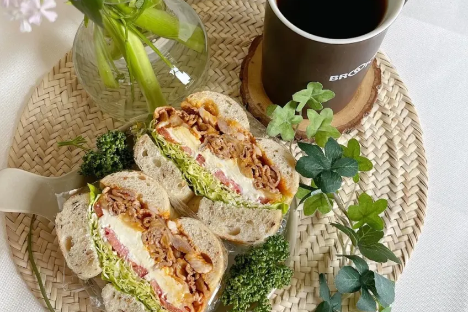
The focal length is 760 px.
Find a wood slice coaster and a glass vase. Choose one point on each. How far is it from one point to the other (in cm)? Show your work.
Wood slice coaster: at (262, 99), depth ≈ 59.8 cm
Glass vase: at (141, 53), depth ≈ 52.6 cm
Gap in the image plane ≈ 9.5 cm
Depth gap = 59.8 - 52.6 = 7.2 cm
Distance = √(gap in the image plane² + depth gap²) = √(9.5² + 7.2²) = 11.9 cm
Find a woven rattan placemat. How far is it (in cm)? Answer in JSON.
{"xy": [313, 233], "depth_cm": 56.7}
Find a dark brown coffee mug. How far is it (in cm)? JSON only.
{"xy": [326, 53], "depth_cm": 50.0}
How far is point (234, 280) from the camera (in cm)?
51.1
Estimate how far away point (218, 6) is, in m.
0.650
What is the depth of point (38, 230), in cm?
57.6
